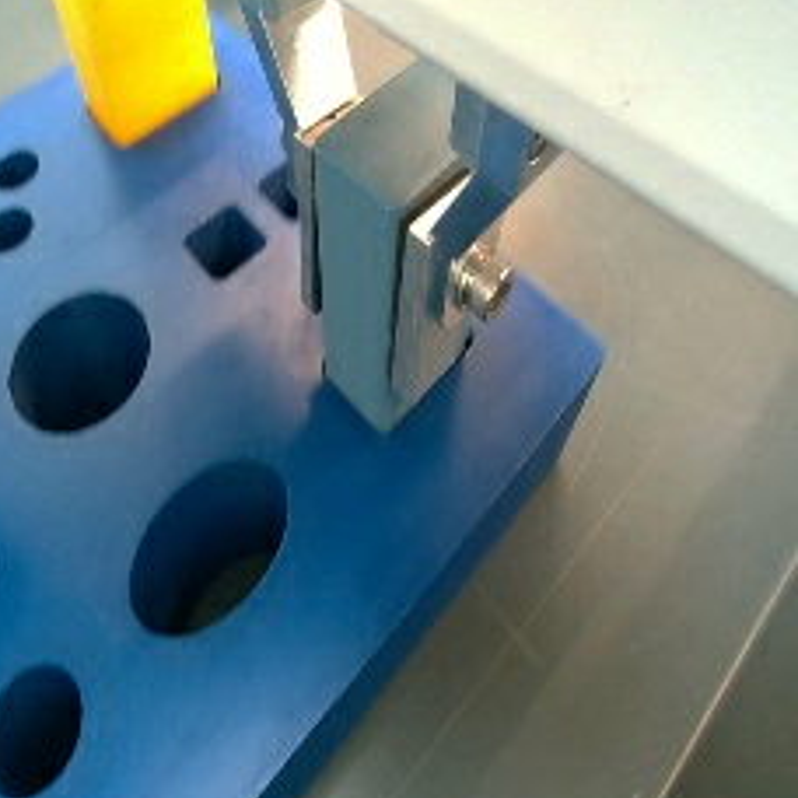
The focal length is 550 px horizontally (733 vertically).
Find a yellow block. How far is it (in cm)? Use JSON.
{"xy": [134, 54], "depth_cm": 20.4}
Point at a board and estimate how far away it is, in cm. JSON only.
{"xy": [323, 649], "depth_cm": 13.5}
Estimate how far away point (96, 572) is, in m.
0.143
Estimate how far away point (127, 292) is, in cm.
18.3
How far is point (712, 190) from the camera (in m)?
0.061
